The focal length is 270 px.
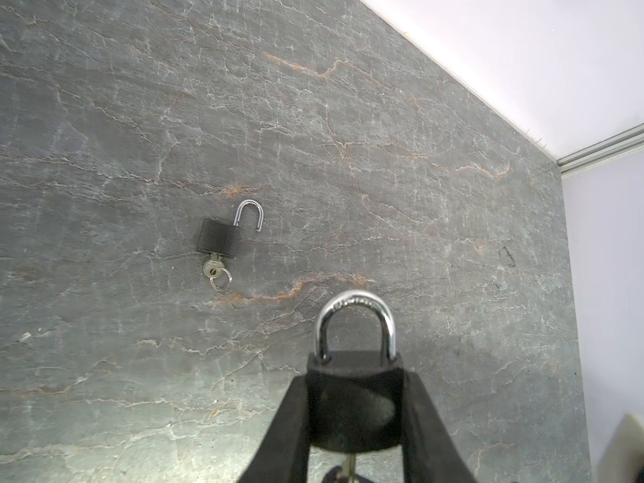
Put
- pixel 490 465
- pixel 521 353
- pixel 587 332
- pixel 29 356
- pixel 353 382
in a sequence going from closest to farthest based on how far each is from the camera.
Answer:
pixel 353 382 → pixel 29 356 → pixel 490 465 → pixel 521 353 → pixel 587 332

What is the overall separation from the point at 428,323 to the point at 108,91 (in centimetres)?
40.9

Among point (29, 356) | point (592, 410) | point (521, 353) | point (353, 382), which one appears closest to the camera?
point (353, 382)

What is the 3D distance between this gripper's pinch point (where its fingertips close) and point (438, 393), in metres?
0.309

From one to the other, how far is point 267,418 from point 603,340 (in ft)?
2.099

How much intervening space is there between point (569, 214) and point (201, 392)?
31.15 inches

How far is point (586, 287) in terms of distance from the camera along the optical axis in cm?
52.3

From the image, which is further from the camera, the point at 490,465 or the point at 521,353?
the point at 521,353

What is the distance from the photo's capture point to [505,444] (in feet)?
1.194

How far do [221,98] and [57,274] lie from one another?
202mm

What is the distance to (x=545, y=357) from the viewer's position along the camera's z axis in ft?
1.448

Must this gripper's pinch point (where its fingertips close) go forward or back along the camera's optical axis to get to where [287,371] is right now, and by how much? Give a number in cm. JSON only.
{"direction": "forward", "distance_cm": 17.5}

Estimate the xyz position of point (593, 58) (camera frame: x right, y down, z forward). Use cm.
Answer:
(49.0, -30.9, 43.5)

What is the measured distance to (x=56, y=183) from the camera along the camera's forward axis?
23.2cm

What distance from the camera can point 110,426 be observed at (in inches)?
8.49

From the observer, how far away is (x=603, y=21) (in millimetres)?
389

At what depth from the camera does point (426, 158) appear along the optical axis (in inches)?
16.30

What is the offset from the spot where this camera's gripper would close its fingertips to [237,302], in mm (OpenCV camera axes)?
(-86, 4, 171)

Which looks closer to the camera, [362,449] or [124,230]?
[362,449]

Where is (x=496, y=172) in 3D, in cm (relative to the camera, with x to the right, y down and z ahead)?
(33.9, -12.5, 49.1)

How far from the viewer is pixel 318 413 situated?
8.6 cm

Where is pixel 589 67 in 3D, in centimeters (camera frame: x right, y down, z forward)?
(49.7, -30.2, 45.0)

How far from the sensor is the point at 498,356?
39.3 centimetres

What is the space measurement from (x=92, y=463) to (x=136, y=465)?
2.6 cm

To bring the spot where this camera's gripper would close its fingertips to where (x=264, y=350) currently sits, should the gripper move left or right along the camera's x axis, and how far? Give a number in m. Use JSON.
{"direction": "left", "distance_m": 0.062}

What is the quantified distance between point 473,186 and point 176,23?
0.462 m

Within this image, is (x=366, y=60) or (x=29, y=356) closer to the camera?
(x=29, y=356)
